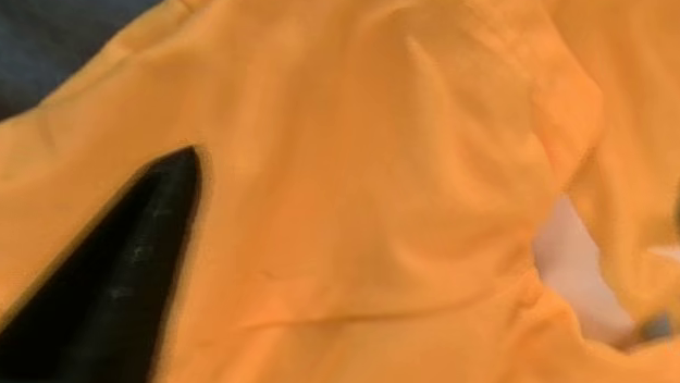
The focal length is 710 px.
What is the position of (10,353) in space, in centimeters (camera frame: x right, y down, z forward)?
(-3.5, 1.7, 7.8)

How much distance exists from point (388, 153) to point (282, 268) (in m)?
0.044

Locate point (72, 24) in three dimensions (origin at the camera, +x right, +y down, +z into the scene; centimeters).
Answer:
(-7.8, -4.9, 21.3)

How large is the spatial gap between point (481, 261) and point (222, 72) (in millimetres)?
84

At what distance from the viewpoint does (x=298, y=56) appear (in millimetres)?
184

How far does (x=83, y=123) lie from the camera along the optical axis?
0.185 meters

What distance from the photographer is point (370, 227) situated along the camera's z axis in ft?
0.611

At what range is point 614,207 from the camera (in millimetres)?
209

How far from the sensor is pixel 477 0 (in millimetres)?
179

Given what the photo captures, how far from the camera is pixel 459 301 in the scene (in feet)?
0.604

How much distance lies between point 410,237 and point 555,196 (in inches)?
1.72

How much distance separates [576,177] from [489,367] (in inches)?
2.58

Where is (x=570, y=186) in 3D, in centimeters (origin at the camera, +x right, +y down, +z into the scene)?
(7.1, -0.2, 21.3)

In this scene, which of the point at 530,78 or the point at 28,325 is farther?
the point at 530,78

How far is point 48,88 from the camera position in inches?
8.29

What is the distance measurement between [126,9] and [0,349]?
157 millimetres

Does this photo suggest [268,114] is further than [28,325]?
Yes

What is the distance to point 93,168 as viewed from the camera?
18.7cm

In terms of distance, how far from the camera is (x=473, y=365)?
18.7cm

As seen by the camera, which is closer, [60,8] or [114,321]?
[114,321]

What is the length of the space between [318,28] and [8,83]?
9.4 centimetres
